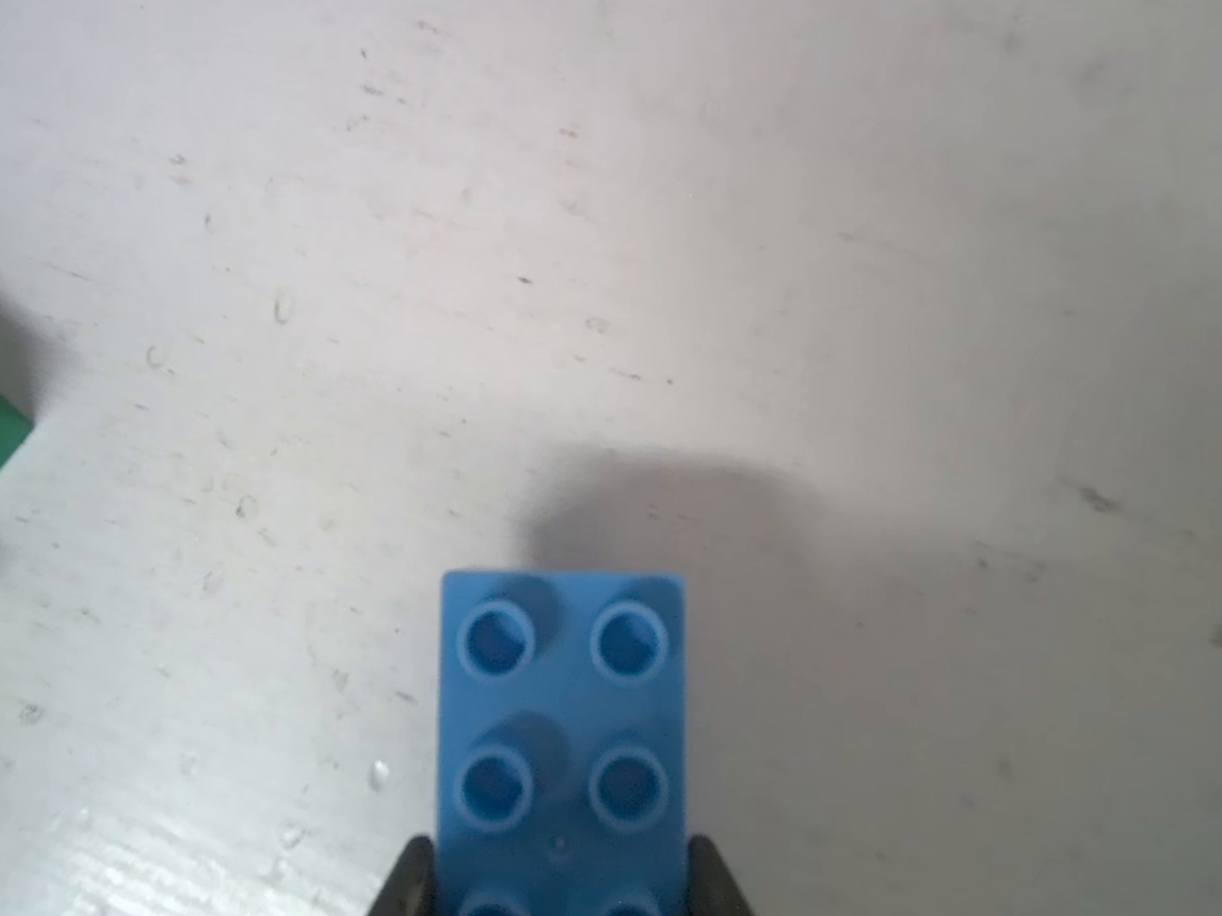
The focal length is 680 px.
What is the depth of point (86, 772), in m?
0.12
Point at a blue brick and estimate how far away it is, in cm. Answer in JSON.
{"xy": [561, 659], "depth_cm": 8.4}
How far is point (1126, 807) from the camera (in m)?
0.11
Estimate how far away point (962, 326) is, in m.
0.12
